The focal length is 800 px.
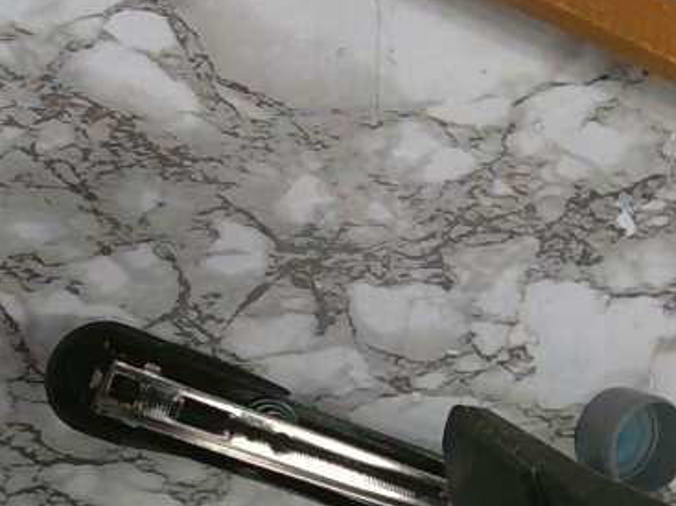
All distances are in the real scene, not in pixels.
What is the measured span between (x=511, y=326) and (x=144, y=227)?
4.67 inches

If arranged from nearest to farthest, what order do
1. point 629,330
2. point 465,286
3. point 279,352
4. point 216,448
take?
point 216,448, point 279,352, point 465,286, point 629,330

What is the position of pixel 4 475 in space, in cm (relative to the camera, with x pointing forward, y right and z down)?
(19.5, -8.7, 5.8)

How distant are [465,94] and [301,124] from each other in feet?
0.172

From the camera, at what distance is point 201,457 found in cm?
19.1

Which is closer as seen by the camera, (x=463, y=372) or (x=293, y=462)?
(x=293, y=462)

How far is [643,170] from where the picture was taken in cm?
27.2

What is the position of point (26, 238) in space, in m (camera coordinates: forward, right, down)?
(0.196, -0.079, -0.004)

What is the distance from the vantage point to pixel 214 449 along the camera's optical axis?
0.626ft

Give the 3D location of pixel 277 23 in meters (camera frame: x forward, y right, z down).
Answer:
(0.220, -0.017, -0.062)

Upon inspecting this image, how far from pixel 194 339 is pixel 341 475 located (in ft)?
0.176

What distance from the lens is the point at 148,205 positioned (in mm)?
208

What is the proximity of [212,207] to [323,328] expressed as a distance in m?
0.047

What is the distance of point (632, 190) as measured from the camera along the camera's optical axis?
271mm

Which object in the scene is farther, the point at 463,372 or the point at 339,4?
the point at 463,372

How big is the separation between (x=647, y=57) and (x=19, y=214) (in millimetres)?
179

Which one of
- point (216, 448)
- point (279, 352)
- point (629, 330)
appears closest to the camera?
point (216, 448)

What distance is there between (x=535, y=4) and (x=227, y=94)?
0.281ft

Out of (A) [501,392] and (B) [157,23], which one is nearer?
(B) [157,23]

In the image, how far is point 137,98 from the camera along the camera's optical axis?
0.206 metres

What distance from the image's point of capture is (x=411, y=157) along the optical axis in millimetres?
238

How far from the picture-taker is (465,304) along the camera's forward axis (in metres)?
0.248

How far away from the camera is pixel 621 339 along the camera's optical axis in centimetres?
27.3
